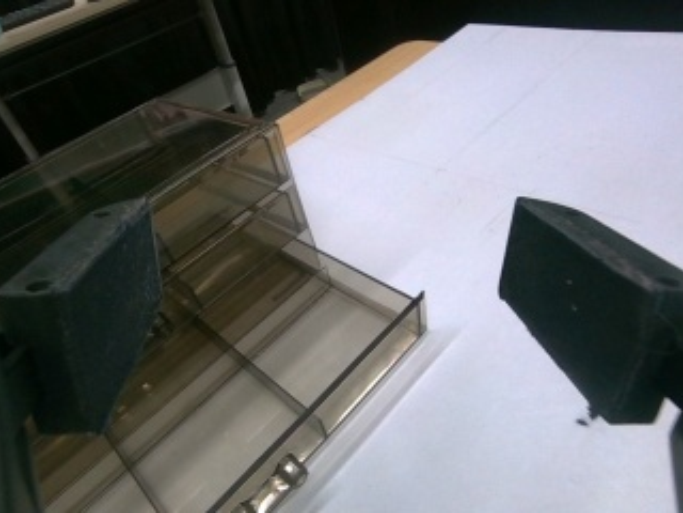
**Question:** Determine the distance from the small metal clasp @ column 276, row 486 to the box @ column 176, row 234. Report lengths in mm. Leave out the unit.
**Answer:** 120

**Question:** Estimate the true distance between point column 628, row 396 and point column 453, row 71. Report lengths in mm. Leave out the unit.
**Answer:** 466

**Question:** How far does point column 361, row 475 lie from the point of view of this shot in mm? Leave out the unit.
**Answer:** 200

**Question:** For the small metal clasp @ column 276, row 486 and the box @ column 176, row 234, whose distance to the camera is larger?
**Answer:** box

**Question:** How long would a straight line from point column 205, row 360 to point column 474, row 317 be in mm? Leave out the unit.
**Answer:** 150

**Question:** Please tell me the depth of point column 628, row 396 as seen from the camera. Report lengths in mm. Leave out the unit.
**Answer:** 78

**Question:** Which of the two, point column 453, row 71 or point column 474, row 317, is further from the camera?
**Answer:** point column 453, row 71

